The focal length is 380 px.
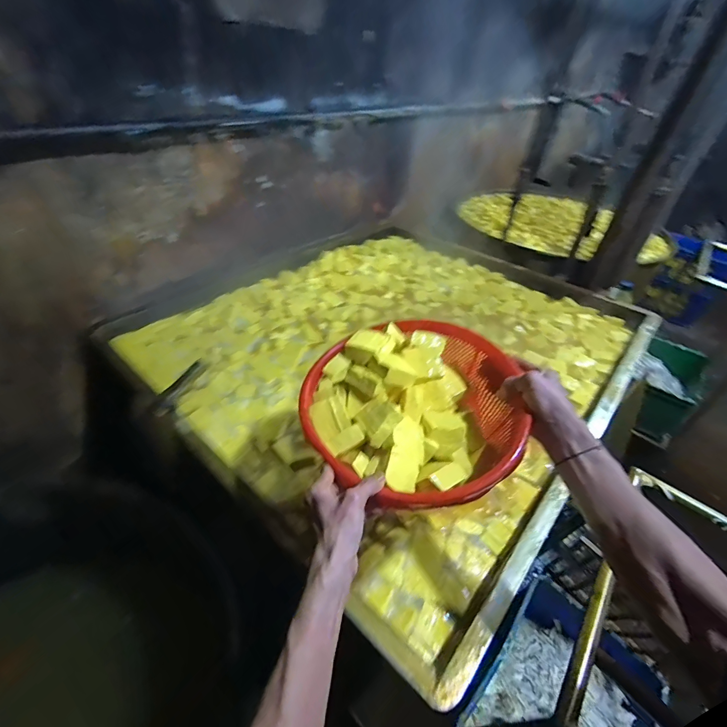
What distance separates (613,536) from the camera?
0.409 m

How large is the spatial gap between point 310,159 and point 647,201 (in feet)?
3.440

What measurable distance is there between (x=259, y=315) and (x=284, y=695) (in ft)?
3.199

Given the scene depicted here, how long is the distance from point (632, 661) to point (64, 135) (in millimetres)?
1553

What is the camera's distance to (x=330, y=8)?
1.067 meters

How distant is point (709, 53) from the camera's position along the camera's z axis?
3.474 ft

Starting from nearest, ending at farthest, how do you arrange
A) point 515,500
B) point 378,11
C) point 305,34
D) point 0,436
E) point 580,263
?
point 515,500 < point 0,436 < point 305,34 < point 378,11 < point 580,263

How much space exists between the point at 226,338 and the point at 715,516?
1152 millimetres

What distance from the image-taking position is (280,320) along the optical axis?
111.7cm

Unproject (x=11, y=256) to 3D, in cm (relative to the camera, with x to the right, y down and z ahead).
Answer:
(-74.0, -22.6, 77.4)

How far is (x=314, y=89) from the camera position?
1.154 metres

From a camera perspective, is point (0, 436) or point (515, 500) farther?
point (0, 436)

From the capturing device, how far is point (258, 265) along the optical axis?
1.265 m

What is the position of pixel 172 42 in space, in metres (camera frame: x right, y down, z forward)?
(-0.426, -0.715, 0.827)

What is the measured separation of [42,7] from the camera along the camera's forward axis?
64.3 cm

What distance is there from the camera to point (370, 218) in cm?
158.2

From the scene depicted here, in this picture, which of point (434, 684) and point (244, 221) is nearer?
point (434, 684)

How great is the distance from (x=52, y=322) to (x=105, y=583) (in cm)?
66.3

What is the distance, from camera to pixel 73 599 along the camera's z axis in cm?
57.4

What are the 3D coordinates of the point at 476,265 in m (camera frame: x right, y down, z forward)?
(0.437, -0.382, 1.472)

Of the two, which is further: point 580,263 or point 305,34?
point 580,263

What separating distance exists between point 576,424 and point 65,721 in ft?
2.532

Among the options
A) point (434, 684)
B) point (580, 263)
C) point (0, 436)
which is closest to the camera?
point (434, 684)
